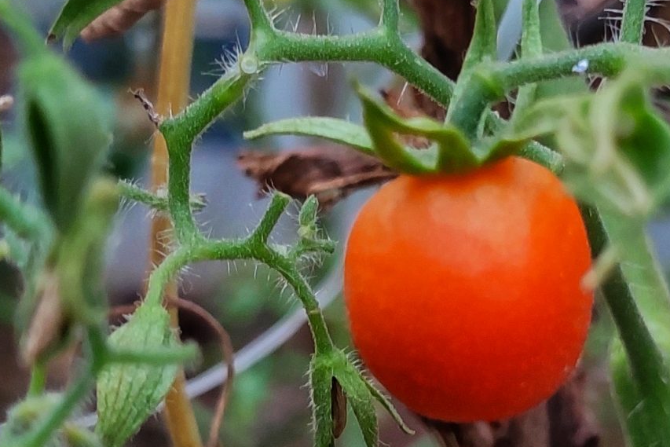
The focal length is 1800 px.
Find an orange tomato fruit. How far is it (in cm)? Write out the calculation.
Location: (469, 289)
Opposite edges: (439, 422), (501, 158)
Apparent size = sqrt((501 - 439)**2 + (422 - 158)**2) = 271 px
Physical size ~ 3.0 cm
Depth = focal length * physical size / apparent size = 1800 * 3.0 / 271 = 19.9 cm
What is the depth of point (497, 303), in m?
0.19
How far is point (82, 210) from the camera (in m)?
0.15
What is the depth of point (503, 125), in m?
0.20
